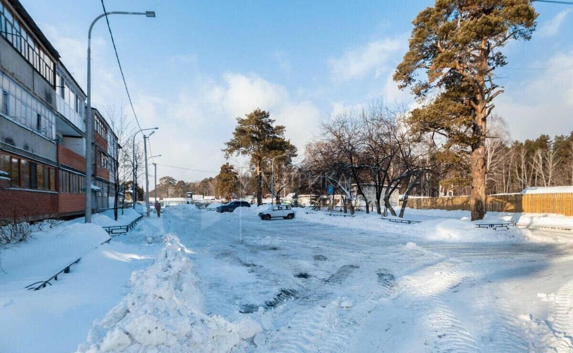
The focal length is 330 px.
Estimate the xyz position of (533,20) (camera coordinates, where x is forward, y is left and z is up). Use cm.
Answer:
(1759, -1330, 844)

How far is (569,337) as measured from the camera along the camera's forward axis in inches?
181

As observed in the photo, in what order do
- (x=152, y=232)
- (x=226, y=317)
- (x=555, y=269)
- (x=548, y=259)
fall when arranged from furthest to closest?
(x=152, y=232)
(x=548, y=259)
(x=555, y=269)
(x=226, y=317)

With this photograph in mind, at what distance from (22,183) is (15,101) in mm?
3518

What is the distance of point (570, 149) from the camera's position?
50.9 m

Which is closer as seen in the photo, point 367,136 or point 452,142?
point 452,142

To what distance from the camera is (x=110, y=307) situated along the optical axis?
5.17 m

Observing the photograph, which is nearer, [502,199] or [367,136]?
[367,136]

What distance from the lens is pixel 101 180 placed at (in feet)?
110

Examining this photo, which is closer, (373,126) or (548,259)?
(548,259)

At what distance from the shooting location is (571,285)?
716cm

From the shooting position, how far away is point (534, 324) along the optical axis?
5078 millimetres

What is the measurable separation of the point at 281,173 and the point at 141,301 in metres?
51.2

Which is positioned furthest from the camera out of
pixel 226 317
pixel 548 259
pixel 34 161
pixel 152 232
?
pixel 152 232

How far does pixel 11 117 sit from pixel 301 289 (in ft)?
46.9

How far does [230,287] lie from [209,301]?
1119 mm

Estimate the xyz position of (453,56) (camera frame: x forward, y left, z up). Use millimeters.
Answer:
(18656, -9546, 6869)

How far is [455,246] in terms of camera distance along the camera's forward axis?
13445 mm

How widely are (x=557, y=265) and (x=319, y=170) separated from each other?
22.5 meters

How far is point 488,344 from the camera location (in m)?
4.48

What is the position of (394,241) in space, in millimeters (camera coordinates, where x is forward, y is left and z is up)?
(15312, -5078, -3060)

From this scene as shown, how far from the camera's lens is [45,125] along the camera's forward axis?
17375 millimetres

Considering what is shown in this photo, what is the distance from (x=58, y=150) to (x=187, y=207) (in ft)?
147
